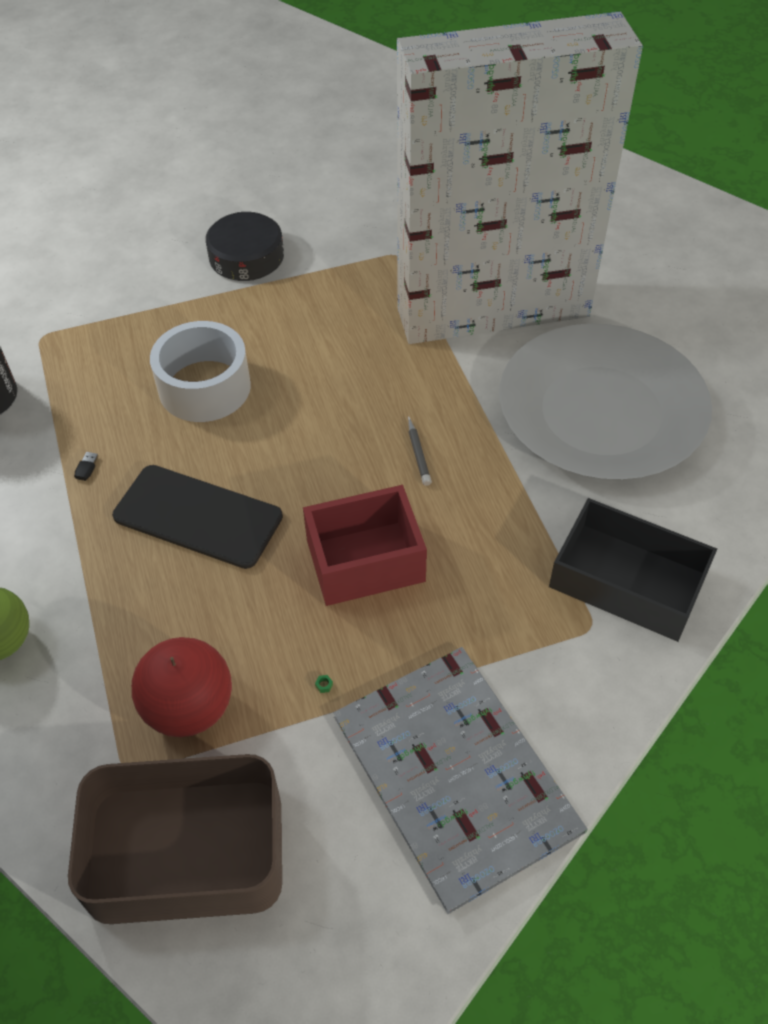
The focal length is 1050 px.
Estimate the distance from the camera to the box seen at (508, 170). Measure in m. Answer in JSON. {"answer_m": 0.956}
For the plate seen at (605, 401) and the book seen at (458, 778), which is farther from the camera? Answer in JSON. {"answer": "plate"}
What's the difference between how far the tray seen at (632, 568) is and how far pixel (245, 1001) is from the camera? Measure in m. Answer in JSON. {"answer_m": 0.205}
What's the z-distance of pixel (311, 657) from the camera? Measure in m. Answer in JSON. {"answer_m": 0.887}
camera to pixel (123, 648) distance pls
Measure in m. Answer in JSON. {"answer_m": 0.894}
Tell me: pixel (596, 349) or pixel (287, 983), which is nearer the camera? Answer in JSON. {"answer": "pixel (287, 983)"}
